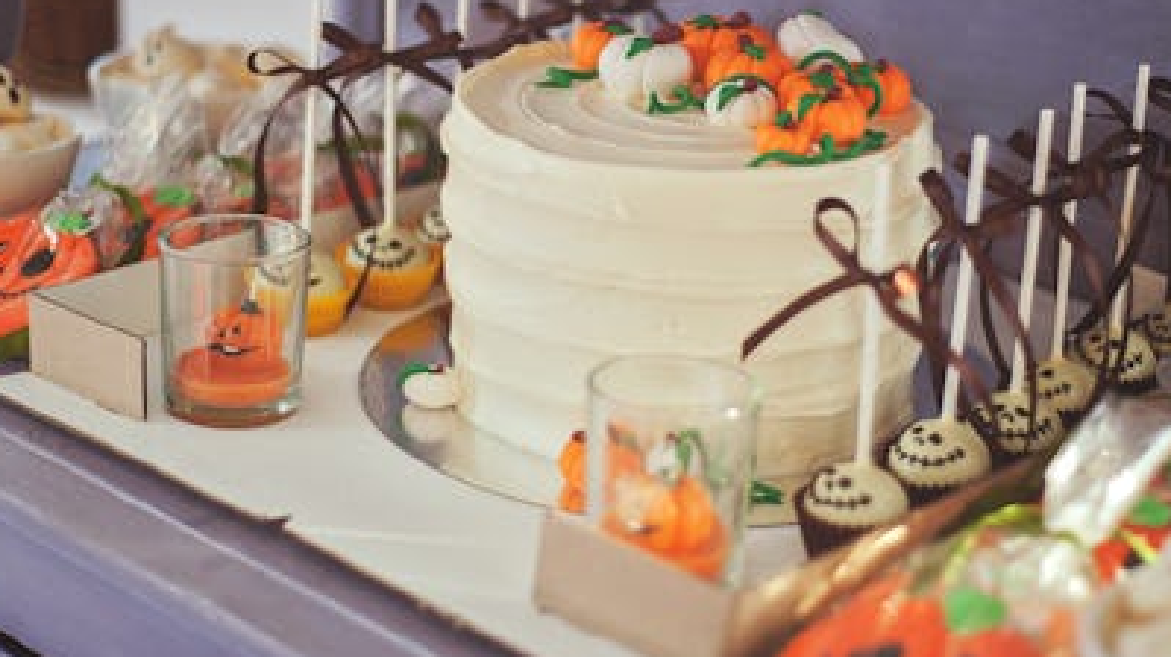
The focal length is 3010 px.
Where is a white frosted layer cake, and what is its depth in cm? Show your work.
Location: (655, 256)
Opposite edges: (444, 203), (914, 344)
Size in pixels = sqrt((914 - 444)^2 + (344 - 203)^2) = 491 px
Actual size: about 19.2 cm
Distance = focal length * actual size / size in pixels = 3010 * 19.2 / 491 = 117.7 cm
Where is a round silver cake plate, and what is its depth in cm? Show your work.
Location: (456, 432)
Opposite edges: (362, 373), (793, 520)
Size in pixels = sqrt((793 - 362)^2 + (520 - 373)^2) = 455 px
Actual size: about 18.7 cm
Distance = focal length * actual size / size in pixels = 3010 * 18.7 / 455 = 123.7 cm
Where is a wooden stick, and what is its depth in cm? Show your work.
Location: (873, 309)
Opposite edges: (861, 461), (884, 165)
Size in pixels = sqrt((884 - 861)^2 + (461 - 165)^2) = 297 px
Actual size: about 11.2 cm
Distance = focal length * actual size / size in pixels = 3010 * 11.2 / 297 = 113.5 cm
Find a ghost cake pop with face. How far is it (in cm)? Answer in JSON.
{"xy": [388, 241], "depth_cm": 137.1}
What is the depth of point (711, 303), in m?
1.166
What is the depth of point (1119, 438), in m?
1.096
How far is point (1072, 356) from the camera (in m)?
1.290
